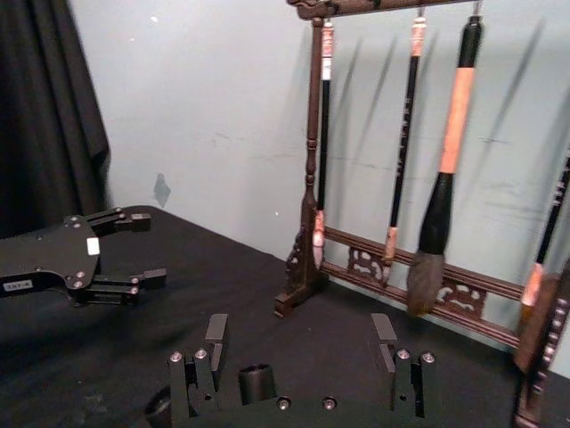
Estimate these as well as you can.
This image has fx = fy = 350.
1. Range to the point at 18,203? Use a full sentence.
In this image, the depth of the point at 18,203 is roughly 85.0 centimetres.
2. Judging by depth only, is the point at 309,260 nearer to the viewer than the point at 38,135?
Yes
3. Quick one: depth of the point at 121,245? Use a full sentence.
In this image, the depth of the point at 121,245 is roughly 61.0 centimetres.
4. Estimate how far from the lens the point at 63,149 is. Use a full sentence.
The point at 63,149 appears at a camera distance of 84.3 centimetres.
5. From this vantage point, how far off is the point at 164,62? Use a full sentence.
From the lens, the point at 164,62 is about 63.5 centimetres away.
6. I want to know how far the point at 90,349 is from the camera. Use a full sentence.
The camera is separated from the point at 90,349 by 37.2 centimetres.
